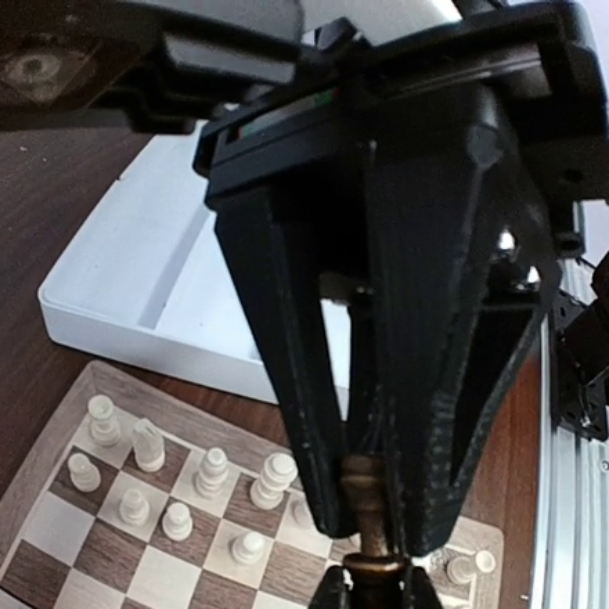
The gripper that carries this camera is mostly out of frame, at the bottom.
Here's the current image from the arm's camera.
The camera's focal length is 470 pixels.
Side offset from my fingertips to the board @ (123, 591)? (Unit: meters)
left 0.122

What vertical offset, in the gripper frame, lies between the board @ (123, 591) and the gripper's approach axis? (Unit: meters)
down 0.098

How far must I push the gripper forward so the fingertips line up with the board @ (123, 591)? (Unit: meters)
0.054

